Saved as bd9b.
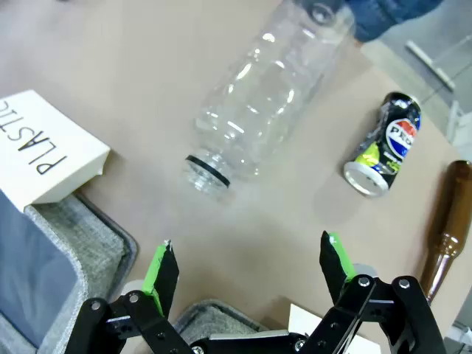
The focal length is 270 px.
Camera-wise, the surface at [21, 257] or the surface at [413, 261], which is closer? It looks like the surface at [21, 257] is nearer.
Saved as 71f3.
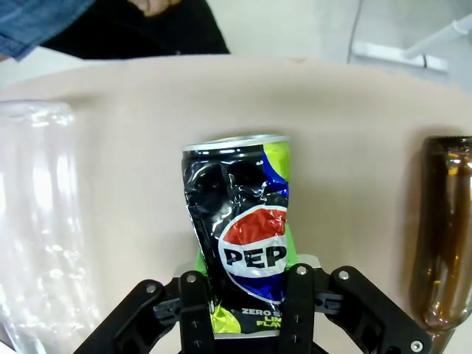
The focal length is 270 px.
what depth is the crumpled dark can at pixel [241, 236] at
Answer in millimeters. Approximately 111 mm.
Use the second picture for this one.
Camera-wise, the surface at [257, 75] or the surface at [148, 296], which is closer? The surface at [148, 296], I think.
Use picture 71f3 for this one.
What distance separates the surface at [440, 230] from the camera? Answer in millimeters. About 121 mm.
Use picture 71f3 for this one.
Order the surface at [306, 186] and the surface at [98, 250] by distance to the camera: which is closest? Going with the surface at [306, 186].
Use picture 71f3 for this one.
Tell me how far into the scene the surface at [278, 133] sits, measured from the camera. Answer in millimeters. I'd estimate 151 mm.
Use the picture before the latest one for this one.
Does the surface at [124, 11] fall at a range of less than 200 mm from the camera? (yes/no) No.
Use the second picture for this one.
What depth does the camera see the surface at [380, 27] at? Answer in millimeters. Somewhere near 639 mm.
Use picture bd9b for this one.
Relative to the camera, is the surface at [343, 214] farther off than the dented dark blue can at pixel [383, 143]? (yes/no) Yes.
